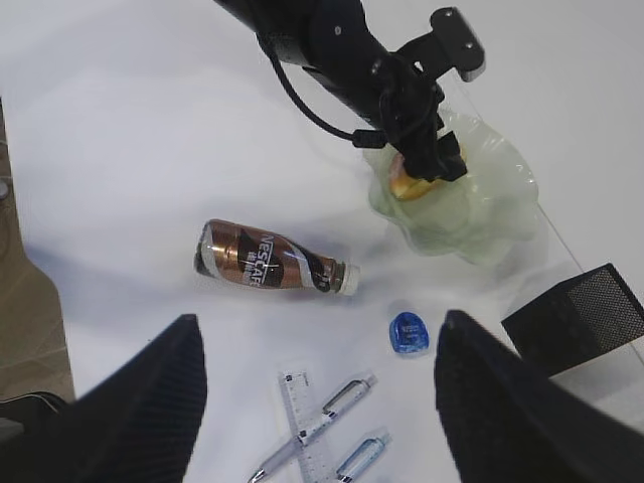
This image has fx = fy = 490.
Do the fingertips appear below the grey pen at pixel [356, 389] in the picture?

No

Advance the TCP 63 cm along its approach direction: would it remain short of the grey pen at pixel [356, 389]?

No

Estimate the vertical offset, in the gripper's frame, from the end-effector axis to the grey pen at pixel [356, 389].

Down: 27.3 cm

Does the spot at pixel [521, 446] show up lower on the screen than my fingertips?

Yes

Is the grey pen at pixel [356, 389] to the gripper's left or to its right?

right

